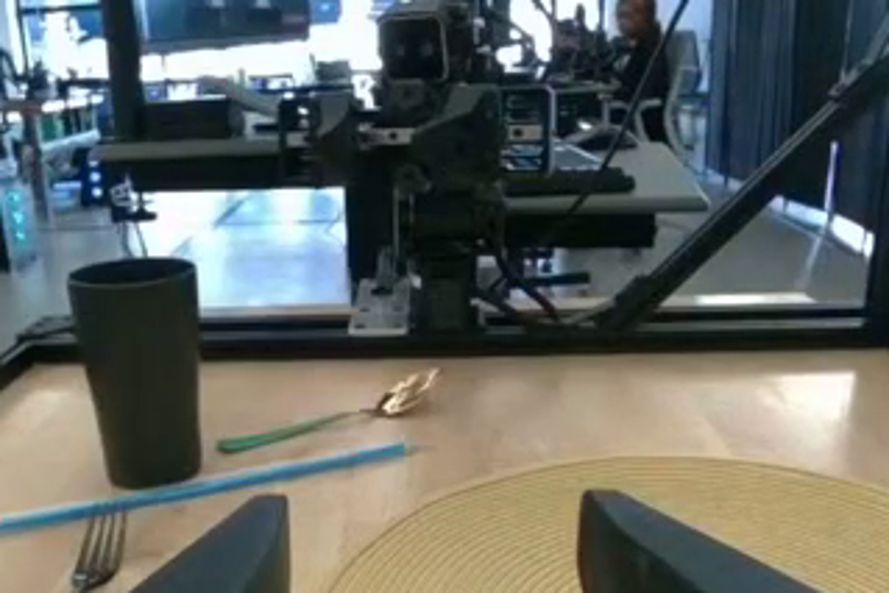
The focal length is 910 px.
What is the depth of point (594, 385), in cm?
67.9
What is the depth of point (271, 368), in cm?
76.1
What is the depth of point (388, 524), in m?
0.496
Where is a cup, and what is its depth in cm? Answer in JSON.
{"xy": [137, 371], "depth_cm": 52.5}
